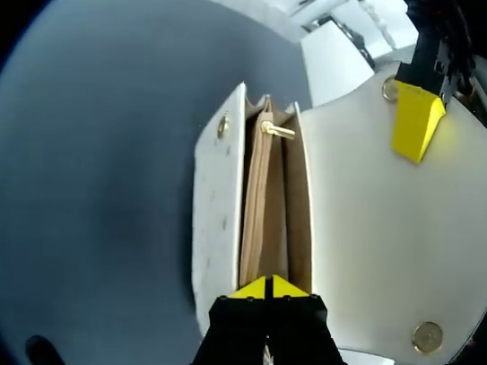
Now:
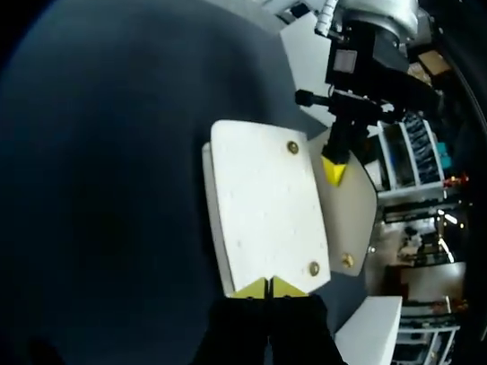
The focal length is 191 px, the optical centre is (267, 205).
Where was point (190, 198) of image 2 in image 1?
[174, 197]
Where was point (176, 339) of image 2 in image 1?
[140, 334]
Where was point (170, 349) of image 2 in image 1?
[134, 342]
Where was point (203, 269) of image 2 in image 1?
[177, 271]
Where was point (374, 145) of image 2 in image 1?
hidden
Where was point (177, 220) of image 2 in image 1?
[157, 217]
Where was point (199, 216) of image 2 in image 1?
[181, 216]
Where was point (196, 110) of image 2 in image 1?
[195, 110]
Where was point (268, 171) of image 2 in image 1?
hidden
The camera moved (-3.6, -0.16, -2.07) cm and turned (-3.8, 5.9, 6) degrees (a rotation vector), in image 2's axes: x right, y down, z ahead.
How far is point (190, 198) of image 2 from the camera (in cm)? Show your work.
In image 1: (174, 197)
Lens distortion: too large to triangulate
Depth by eye ≈ 19.9 cm
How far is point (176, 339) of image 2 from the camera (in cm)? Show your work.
In image 1: (140, 334)
Lens distortion: too large to triangulate
Depth by eye ≈ 15.1 cm
